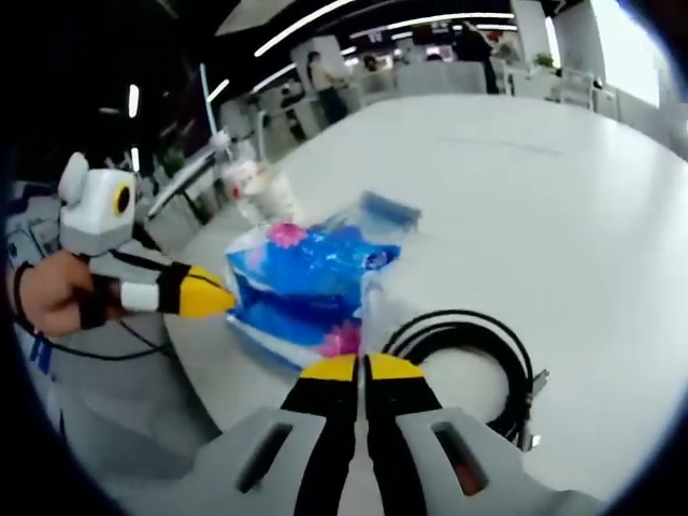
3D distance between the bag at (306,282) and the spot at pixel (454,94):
1074 millimeters
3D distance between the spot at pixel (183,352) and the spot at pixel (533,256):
427 millimeters
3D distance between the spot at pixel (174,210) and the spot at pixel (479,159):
1769 millimeters
